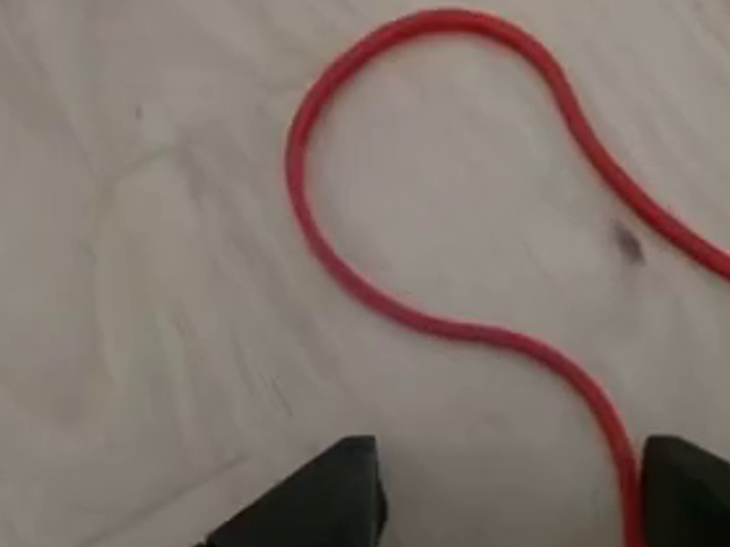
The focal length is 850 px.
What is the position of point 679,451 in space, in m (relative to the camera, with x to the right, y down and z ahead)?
(0.033, 0.019, 0.085)

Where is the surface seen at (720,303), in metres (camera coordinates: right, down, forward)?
(0.041, 0.003, 0.095)

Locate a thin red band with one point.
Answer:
(561, 363)

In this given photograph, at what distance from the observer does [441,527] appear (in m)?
0.091

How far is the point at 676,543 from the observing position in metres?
0.083

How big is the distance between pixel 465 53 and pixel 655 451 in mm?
52

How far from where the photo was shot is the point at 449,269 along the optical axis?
0.097m

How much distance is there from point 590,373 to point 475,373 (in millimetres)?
13

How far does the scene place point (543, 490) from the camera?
0.300 ft

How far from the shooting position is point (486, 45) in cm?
10.4

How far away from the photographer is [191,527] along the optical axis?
0.092 metres

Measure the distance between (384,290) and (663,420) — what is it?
0.114 feet

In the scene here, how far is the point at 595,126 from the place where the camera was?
0.100m

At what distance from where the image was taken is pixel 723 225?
0.317 ft
